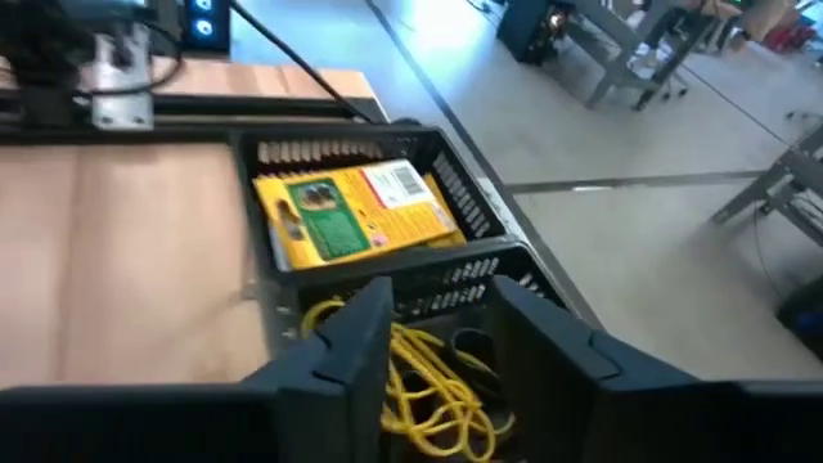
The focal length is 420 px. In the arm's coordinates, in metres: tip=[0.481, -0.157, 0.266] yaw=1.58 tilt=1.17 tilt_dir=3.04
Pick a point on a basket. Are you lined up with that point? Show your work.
Basket: at (306, 147)
Where the gripper would land, going straight down: below the image
Offset right in the image ~ -0.059 m
Offset up in the image ~ 0.174 m
Image right, in the arm's axes = (cos(yaw), sin(yaw)) = (cos(1.58), sin(1.58)) = (-0.009, 1.000)
Image up, in the arm's axes = (-sin(yaw), cos(yaw)) = (-1.000, -0.009)
Move = offset right * image right + offset up * image up = -0.059 * (-0.009, 1.000) + 0.174 * (-1.000, -0.009) = (-0.173, -0.061) m
Goal = tip + move = (0.481, -0.157) + (-0.173, -0.061) = (0.308, -0.218) m
Distance to move = sqrt((-0.173)**2 + (-0.061)**2) = 0.183 m
Lined up (within 0.02 m)? 0.183 >= 0.02, so no
